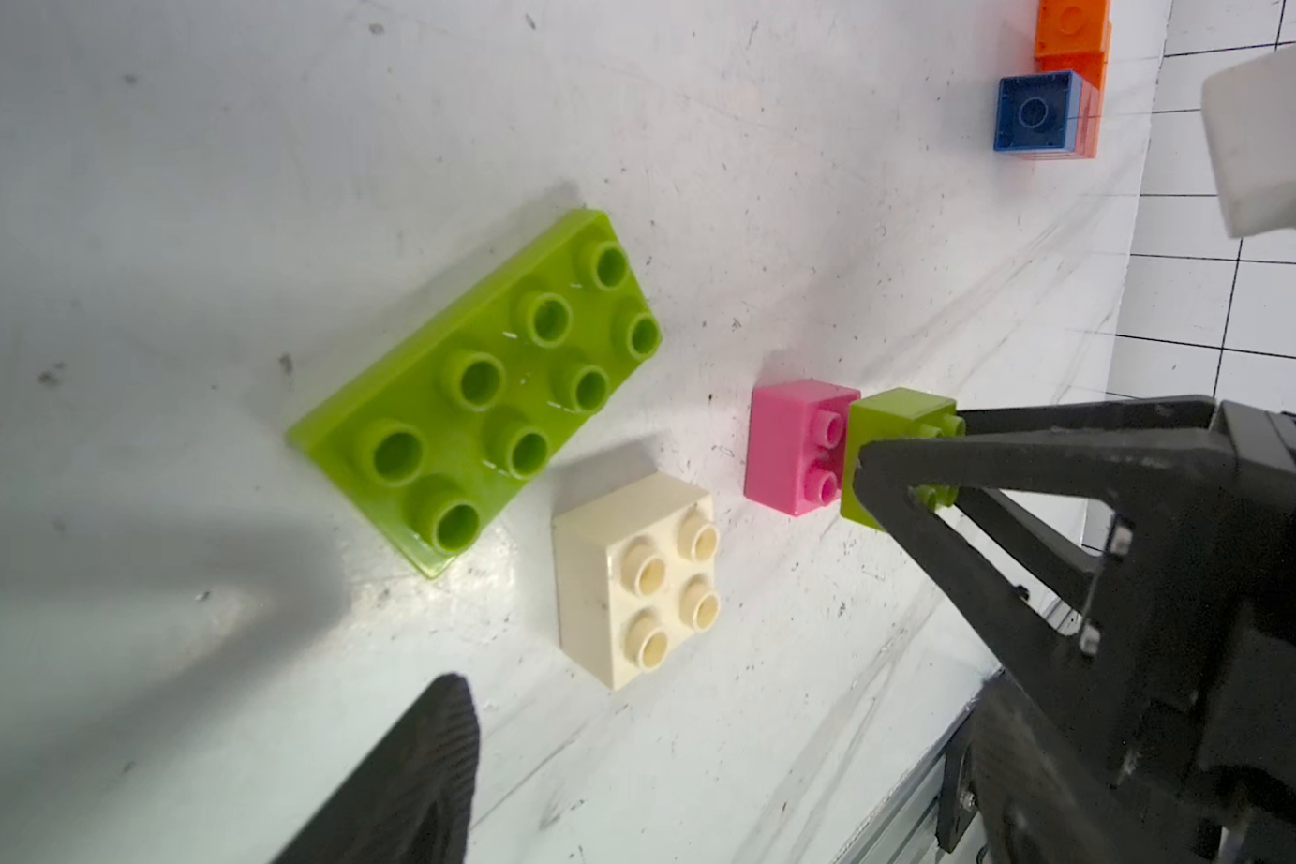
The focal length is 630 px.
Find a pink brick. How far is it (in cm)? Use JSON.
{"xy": [797, 411], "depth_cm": 17.9}
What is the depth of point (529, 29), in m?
0.115
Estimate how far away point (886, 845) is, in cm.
33.6
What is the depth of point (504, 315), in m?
0.111
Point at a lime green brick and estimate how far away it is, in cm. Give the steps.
Location: (435, 435)
Opposite edges: (358, 507), (629, 260)
Apparent size = sqrt((629 - 358)**2 + (507 - 260)**2) = 367 px
Actual size ~ 6.1 cm
Depth = focal length * actual size / apparent size = 630 * 6.1 / 367 = 10.5 cm
